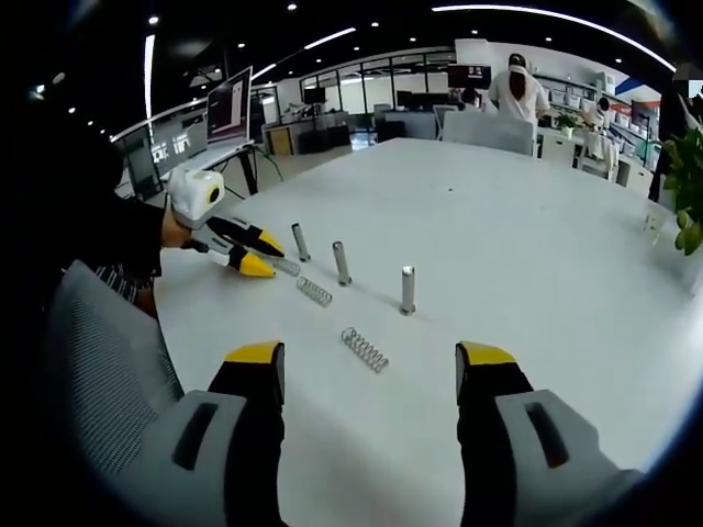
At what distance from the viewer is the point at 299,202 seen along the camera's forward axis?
0.564 meters

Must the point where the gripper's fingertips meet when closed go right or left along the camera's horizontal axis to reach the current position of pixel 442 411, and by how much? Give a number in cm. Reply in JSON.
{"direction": "right", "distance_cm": 6.2}

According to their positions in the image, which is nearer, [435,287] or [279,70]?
[435,287]

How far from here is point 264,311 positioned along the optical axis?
0.267m

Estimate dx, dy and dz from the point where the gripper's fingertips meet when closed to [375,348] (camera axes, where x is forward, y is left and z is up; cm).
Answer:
(8.6, -1.0, -3.2)

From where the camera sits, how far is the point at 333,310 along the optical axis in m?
0.261

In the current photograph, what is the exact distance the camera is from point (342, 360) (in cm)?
20.3

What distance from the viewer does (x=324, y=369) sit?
196mm

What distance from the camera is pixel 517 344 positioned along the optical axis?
183 millimetres

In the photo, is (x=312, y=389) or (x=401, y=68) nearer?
(x=312, y=389)

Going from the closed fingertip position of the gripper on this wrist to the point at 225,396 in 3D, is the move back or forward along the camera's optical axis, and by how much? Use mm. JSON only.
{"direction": "back", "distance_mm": 67}

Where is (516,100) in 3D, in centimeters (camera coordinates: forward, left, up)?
(124.1, -125.3, 121.4)

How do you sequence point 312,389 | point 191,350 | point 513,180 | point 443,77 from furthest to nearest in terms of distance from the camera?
point 443,77 > point 513,180 > point 191,350 > point 312,389

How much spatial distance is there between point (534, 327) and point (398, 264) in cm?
20.0

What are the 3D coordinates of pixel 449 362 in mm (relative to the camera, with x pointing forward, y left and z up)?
(185, -82, -102)

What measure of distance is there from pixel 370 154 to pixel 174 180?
83.0 centimetres

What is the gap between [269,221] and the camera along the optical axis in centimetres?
49.4

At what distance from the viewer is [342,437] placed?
13.9 centimetres

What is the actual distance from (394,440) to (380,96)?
18.427 feet

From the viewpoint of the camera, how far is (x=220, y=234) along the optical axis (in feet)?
0.988

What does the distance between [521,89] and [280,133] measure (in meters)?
4.351

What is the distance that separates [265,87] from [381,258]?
6.488 meters

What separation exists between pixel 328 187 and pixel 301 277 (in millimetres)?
376

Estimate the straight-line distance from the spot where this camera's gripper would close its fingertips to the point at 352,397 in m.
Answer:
0.077

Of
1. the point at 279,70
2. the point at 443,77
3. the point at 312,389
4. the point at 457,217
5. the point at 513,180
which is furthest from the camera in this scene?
the point at 279,70

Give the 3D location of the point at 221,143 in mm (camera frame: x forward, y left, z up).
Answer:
(647, 488, 382)
